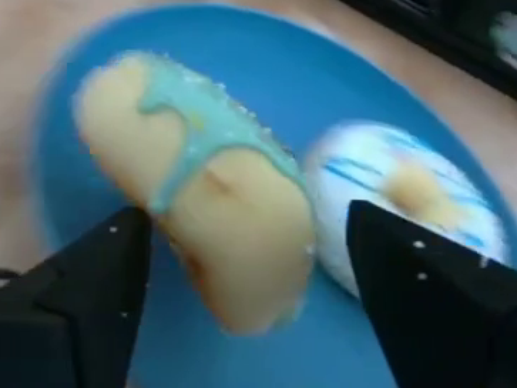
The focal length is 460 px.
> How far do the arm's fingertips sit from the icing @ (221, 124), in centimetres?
approx 2.4 centimetres
